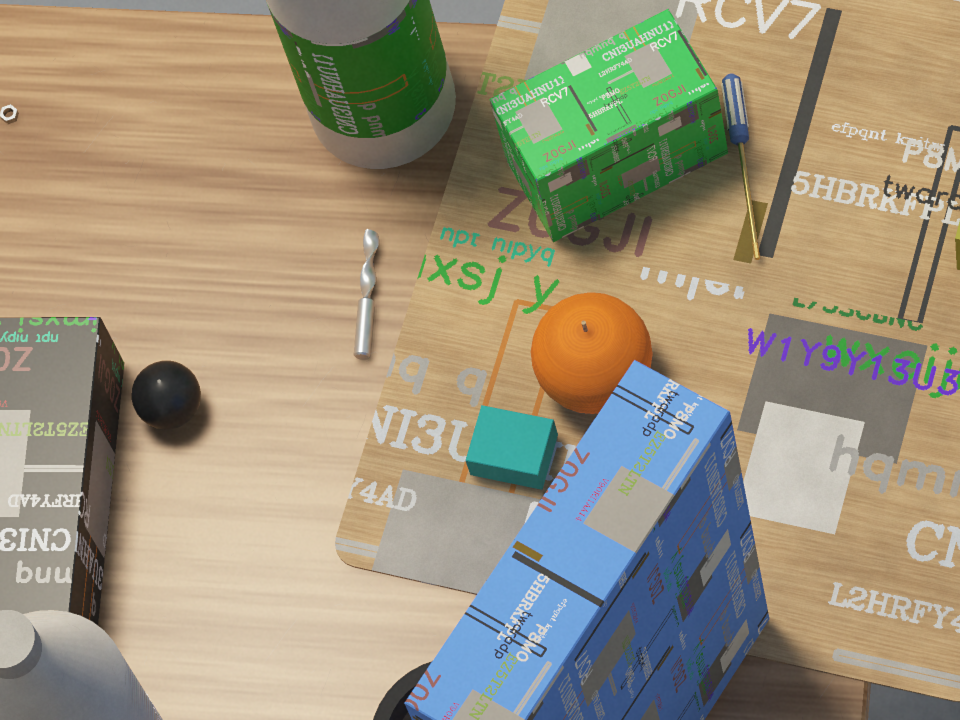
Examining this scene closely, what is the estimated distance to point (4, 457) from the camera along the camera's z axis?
225.2 cm

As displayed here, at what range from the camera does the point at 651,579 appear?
1.977m

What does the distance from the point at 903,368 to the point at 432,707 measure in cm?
47.2

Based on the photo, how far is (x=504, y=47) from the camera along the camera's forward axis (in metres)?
2.389

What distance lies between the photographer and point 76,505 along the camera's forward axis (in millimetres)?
2234

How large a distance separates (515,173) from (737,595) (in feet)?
1.094

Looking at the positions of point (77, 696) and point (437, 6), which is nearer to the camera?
point (77, 696)

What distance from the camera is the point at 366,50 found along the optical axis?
7.350 feet

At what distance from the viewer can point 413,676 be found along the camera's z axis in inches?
87.04

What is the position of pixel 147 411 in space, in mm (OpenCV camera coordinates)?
(-190, 29, 2290)

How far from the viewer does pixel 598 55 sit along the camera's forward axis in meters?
2.286

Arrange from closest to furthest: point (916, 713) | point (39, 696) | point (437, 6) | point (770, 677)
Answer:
point (39, 696) < point (770, 677) < point (916, 713) < point (437, 6)

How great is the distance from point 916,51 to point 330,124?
1.135ft

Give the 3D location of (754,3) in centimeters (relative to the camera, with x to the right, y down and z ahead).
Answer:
(16.3, -21.1, 237.9)

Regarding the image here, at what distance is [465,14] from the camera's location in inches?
130.23

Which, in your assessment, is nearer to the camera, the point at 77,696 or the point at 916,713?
the point at 77,696

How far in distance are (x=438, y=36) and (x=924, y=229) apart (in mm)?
301
